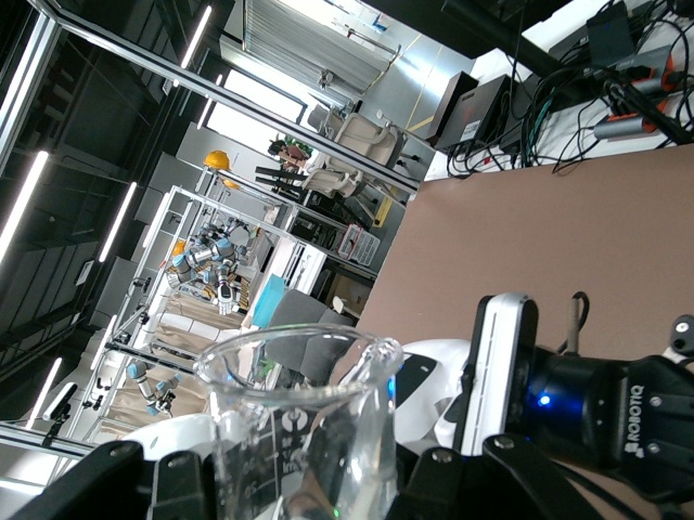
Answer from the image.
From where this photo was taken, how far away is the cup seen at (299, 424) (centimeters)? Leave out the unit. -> 9.0
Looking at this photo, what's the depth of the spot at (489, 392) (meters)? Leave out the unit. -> 0.261
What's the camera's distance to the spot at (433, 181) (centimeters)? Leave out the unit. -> 131.5
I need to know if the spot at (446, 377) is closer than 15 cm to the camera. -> no
